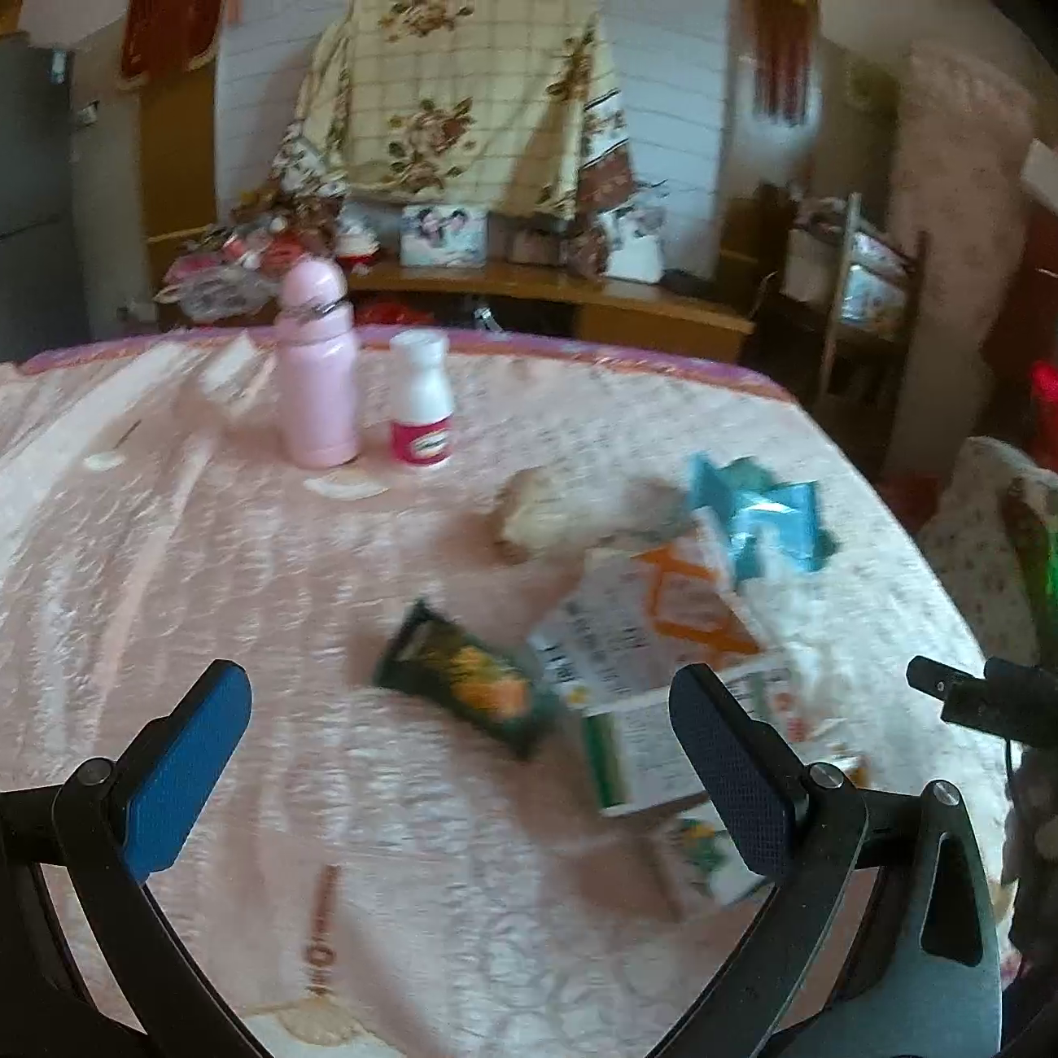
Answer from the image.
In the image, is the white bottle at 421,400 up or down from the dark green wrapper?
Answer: up
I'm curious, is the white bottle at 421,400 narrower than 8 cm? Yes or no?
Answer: Yes.
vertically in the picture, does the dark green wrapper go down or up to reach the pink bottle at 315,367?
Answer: up
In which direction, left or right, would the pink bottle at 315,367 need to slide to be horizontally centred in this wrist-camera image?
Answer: right
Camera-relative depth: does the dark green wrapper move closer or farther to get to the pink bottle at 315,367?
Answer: farther
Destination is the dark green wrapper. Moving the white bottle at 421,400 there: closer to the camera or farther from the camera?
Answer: closer
